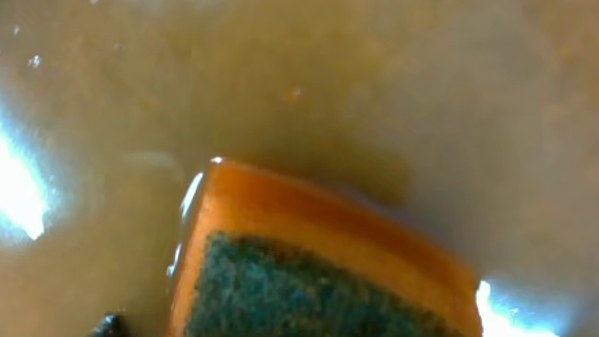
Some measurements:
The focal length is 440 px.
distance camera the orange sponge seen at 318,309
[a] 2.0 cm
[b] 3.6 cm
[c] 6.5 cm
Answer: [c] 6.5 cm
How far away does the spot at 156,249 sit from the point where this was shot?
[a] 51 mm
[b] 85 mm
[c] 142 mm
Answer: [b] 85 mm
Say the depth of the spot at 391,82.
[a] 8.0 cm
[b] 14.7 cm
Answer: [a] 8.0 cm
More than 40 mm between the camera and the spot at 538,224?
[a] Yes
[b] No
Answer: [a] Yes
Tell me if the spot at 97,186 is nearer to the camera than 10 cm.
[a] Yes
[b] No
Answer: [a] Yes
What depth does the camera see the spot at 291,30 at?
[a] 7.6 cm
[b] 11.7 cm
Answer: [a] 7.6 cm
